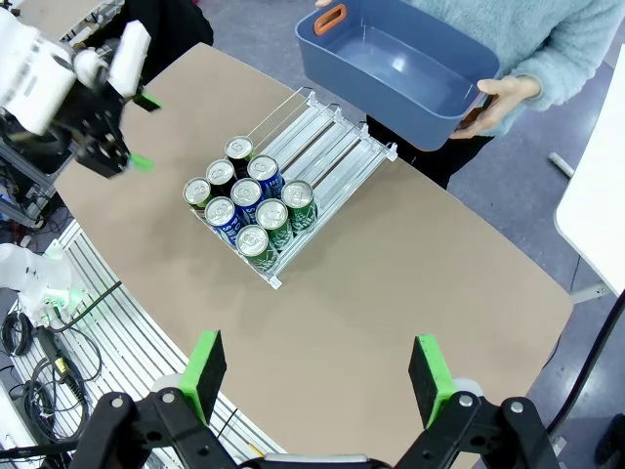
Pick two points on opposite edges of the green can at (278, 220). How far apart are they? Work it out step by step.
True size: about 4.3 cm
Edges: (266, 230), (288, 214)
Apparent size = sqrt((288 - 266)^2 + (230 - 214)^2) = 27 px
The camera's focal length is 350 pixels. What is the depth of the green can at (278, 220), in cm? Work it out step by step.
Depth = focal length * true size / apparent size = 350 * 4.3 / 27 = 55.7 cm
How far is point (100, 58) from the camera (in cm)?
26.0
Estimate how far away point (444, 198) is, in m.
0.687
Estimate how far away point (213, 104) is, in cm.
80.5
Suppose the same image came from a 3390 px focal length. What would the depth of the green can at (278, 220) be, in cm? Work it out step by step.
Depth = focal length * true size / apparent size = 3390 * 4.3 / 27 = 539.9 cm
